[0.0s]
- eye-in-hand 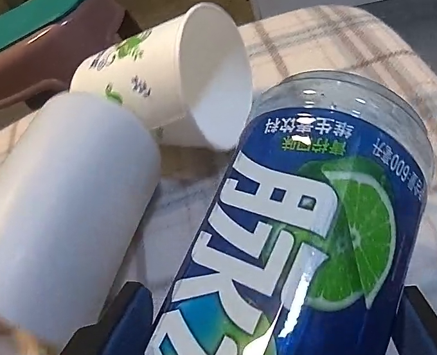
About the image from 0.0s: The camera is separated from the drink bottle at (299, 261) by 3.5 inches.
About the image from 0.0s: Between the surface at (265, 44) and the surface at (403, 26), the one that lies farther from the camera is the surface at (403, 26).
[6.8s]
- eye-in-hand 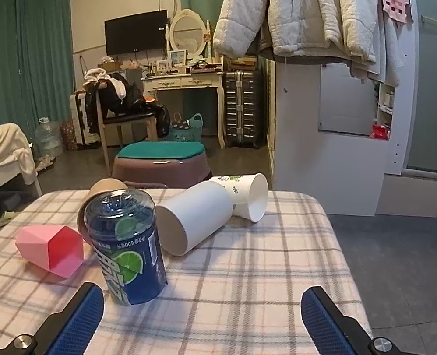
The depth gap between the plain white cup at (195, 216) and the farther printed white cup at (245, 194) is 2.0 inches.
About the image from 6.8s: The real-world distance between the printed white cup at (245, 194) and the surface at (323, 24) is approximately 34.8 inches.
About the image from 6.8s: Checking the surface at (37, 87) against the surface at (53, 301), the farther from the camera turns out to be the surface at (37, 87).
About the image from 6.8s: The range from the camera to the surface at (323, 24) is 34.4 inches.
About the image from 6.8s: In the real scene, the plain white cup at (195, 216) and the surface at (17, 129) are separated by 69.7 inches, point to point.
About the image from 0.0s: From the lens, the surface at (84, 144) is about 6.0 inches away.
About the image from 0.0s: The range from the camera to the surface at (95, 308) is 5.9 inches.
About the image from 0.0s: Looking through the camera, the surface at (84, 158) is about 5.9 inches away.
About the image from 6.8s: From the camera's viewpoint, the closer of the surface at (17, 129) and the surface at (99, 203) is the surface at (99, 203).
